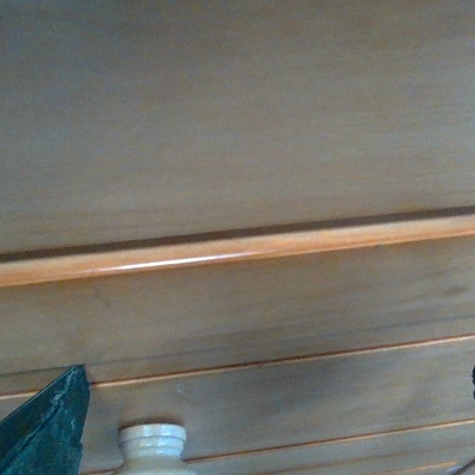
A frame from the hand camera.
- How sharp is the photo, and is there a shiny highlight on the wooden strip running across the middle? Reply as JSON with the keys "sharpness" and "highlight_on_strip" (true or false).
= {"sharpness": "soft and grainy", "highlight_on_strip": true}
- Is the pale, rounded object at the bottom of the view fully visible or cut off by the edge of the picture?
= It is cut off by the bottom edge, so only its upper part shows.
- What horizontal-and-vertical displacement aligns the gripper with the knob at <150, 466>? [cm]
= left by 2.7 and down by 2.9
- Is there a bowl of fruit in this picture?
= No, there isn't a bowl of fruit in the picture.
